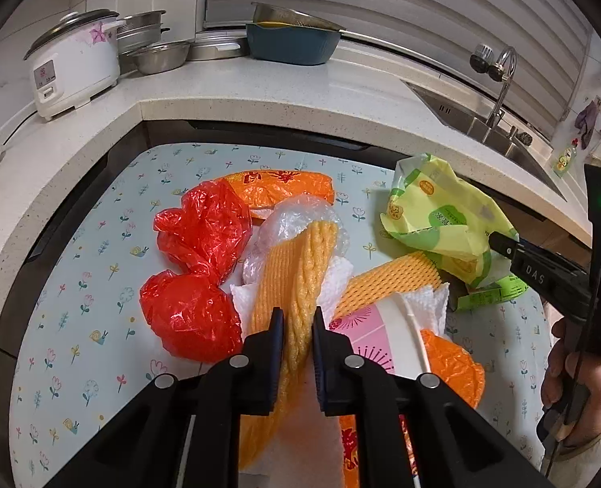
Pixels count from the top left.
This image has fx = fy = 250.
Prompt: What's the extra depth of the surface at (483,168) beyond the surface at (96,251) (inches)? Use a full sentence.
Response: The camera's distance to the surface at (483,168) is greater than its distance to the surface at (96,251) by 5.0in.

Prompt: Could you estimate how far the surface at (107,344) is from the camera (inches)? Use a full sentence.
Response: The camera is separated from the surface at (107,344) by 6.1in.

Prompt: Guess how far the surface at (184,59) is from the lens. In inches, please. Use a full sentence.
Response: The depth of the surface at (184,59) is 18.2in.

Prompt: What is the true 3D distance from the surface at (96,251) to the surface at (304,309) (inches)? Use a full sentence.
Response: The distance from the surface at (96,251) to the surface at (304,309) is 10.0in.

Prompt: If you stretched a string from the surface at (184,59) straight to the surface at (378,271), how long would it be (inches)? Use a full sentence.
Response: From the surface at (184,59) to the surface at (378,271) it is 26.8in.

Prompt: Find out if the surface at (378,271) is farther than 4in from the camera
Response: yes

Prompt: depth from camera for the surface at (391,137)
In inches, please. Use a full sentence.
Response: The camera sees the surface at (391,137) at a depth of 13.3in.

